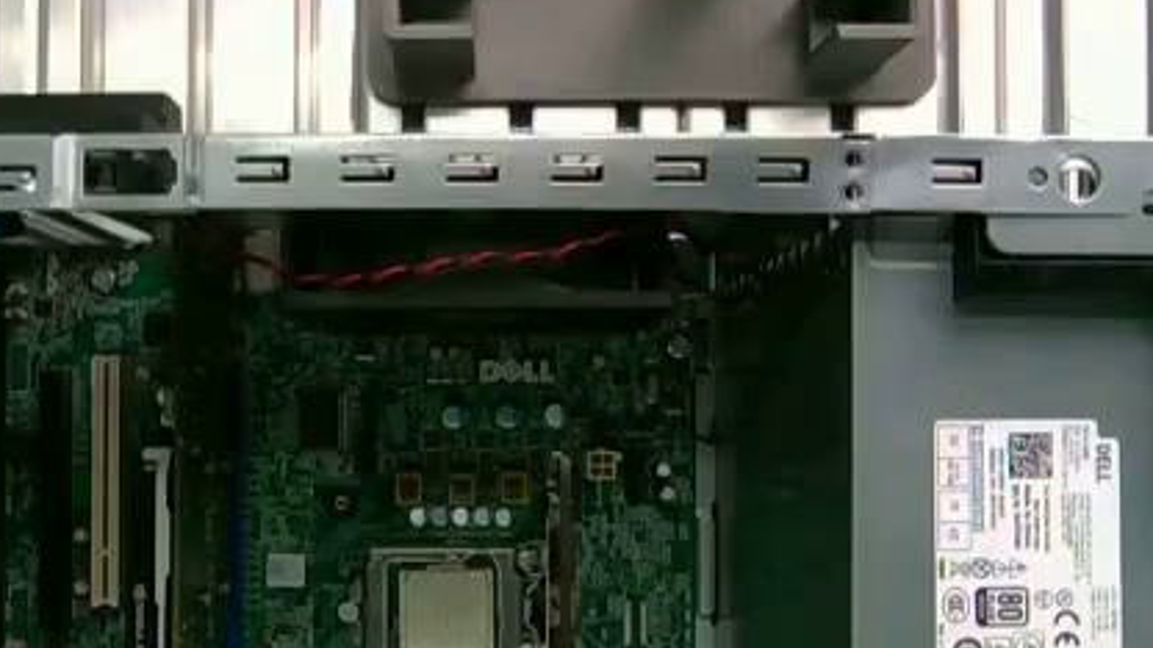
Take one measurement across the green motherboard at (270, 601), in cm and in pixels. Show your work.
Physical span ≈ 24.1 cm
Edge pixels: (6, 599), (693, 606)
Apparent span = √((693 - 6)² + (606 - 599)²) = 687 px
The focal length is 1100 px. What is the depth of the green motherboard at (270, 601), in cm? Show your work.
Distance from the camera = focal length · physical span / apparent span = 1100 · 24.1 / 687 = 38.6 cm
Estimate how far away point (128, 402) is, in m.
0.373
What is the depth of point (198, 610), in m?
0.334
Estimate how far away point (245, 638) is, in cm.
38.3
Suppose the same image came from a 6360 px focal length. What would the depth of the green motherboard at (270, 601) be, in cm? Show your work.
Distance from the camera = focal length · physical span / apparent span = 6360 · 24.1 / 687 = 223.1 cm
